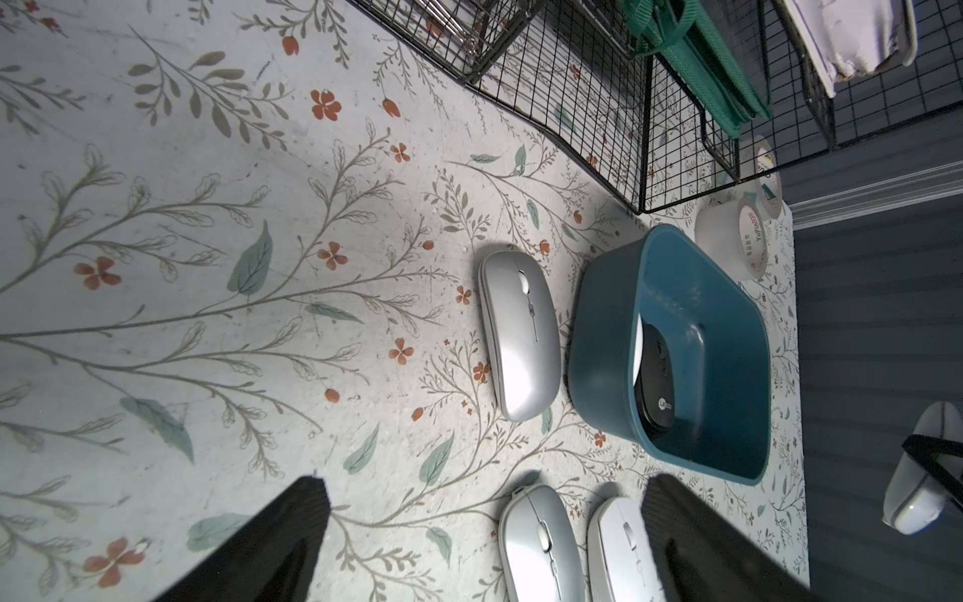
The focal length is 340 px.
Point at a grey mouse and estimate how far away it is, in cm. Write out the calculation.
Pixel: (519, 320)
Endpoints: (508, 251), (535, 415)
Size in the image = sqrt((535 - 508)^2 + (415 - 251)^2) = 166 px
Actual size: about 10.8 cm
Distance = focal length * actual size / size in the image = 340 * 10.8 / 166 = 22.1 cm
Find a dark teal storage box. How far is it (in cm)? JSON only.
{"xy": [657, 279], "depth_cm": 32.7}
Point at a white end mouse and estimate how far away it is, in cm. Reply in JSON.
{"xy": [623, 578], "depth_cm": 25.0}
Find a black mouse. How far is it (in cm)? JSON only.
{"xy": [653, 383], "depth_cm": 28.9}
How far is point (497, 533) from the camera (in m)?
0.215
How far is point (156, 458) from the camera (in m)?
0.136
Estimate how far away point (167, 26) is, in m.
0.152
